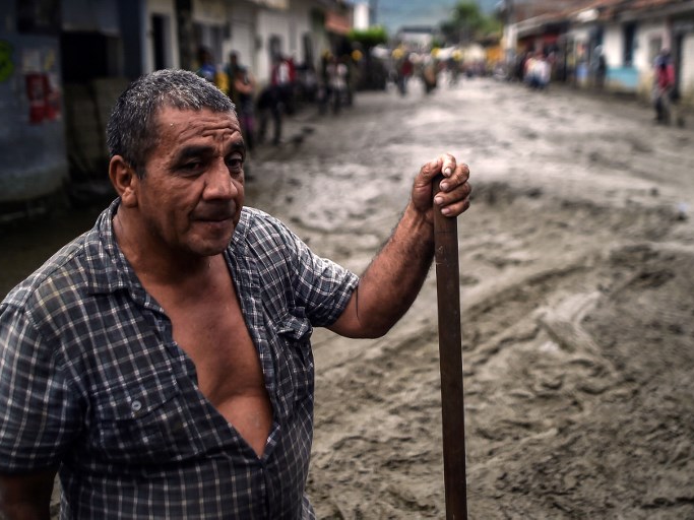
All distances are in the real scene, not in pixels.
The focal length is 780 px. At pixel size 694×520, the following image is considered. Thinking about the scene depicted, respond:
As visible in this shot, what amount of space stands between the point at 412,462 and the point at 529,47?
4503 centimetres

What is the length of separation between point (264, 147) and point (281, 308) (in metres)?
11.7

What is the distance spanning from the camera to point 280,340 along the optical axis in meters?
1.82

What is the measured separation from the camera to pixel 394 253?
2.01m

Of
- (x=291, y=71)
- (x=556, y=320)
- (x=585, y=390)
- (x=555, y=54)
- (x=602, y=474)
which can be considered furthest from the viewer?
(x=555, y=54)

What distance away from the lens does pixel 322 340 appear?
475cm

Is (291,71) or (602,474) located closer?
(602,474)

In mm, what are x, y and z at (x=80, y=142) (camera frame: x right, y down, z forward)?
(-3015, -1329, 8861)

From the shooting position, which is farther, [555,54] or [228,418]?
[555,54]

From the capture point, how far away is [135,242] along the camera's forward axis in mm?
1694

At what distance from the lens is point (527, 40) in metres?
45.4

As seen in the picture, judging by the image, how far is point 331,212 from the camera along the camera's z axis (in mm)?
8180

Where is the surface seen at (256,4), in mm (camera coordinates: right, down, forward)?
(-2026, -5726, 17522)

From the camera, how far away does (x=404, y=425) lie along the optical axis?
3.69m

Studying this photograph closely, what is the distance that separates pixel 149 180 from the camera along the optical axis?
63.3 inches

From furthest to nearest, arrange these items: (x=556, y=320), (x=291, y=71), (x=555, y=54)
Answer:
(x=555, y=54) → (x=291, y=71) → (x=556, y=320)

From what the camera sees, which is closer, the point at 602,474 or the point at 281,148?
the point at 602,474

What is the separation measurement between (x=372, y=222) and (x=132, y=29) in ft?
17.3

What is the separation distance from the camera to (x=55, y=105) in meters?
8.05

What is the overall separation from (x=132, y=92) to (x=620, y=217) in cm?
650

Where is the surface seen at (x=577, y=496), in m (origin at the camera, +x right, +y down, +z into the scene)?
(0.92, 0.94, 3.10)

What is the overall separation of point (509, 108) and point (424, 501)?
1905 cm

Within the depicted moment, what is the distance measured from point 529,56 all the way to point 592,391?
3592cm
